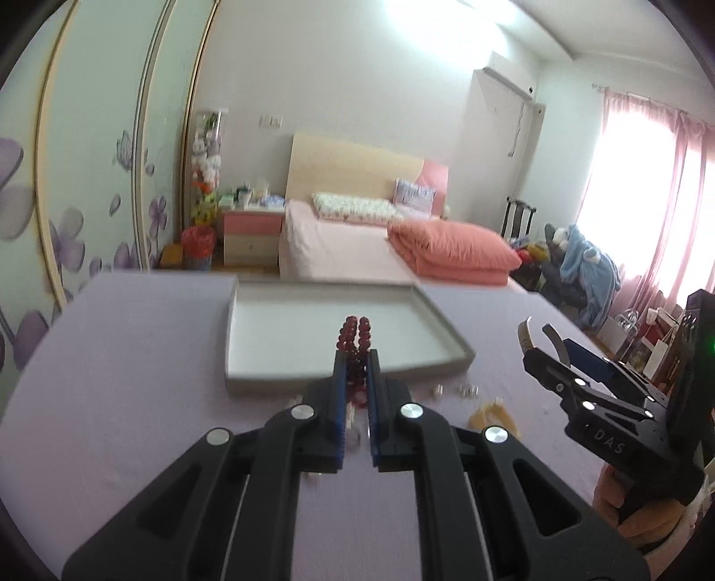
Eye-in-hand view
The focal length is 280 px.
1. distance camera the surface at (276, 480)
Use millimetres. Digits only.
47
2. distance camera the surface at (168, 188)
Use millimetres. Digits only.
1495
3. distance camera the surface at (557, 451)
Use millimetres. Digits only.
252
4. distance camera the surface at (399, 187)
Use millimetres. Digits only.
2258
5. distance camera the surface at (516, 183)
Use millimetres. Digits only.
2794
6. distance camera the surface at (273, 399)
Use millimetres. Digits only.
279
